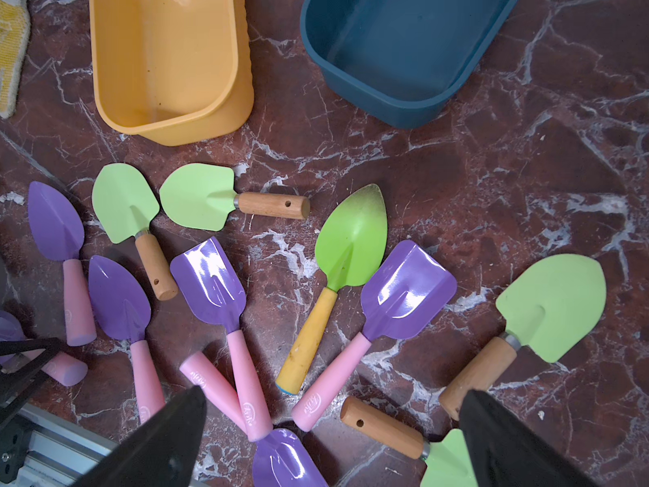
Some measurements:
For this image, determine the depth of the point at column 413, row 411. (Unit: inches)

Approx. 10.9in.

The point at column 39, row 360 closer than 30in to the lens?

Yes.

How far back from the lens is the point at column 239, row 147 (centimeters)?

Approx. 33.4cm.

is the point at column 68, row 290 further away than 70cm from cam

No.

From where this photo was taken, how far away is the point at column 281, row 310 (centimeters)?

Approx. 30.9cm.

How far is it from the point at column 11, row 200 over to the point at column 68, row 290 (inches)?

Approx. 7.2in.

